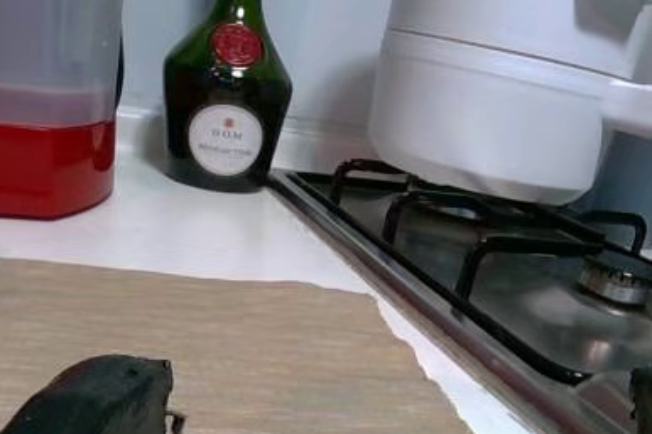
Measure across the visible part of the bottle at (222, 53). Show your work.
Physical span: about 8.2 cm
Edges: (169, 53), (276, 53)
Span in the image = 276 - 169 = 107 px
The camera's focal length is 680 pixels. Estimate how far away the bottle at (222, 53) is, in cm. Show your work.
Depth = focal length * physical span / span in the image = 680 * 8.2 / 107 = 52.1 cm
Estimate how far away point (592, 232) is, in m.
0.452
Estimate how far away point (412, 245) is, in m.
0.457
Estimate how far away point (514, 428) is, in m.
0.272
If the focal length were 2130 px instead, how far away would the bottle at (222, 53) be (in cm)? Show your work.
Depth = focal length * physical span / span in the image = 2130 * 8.2 / 107 = 163.2 cm
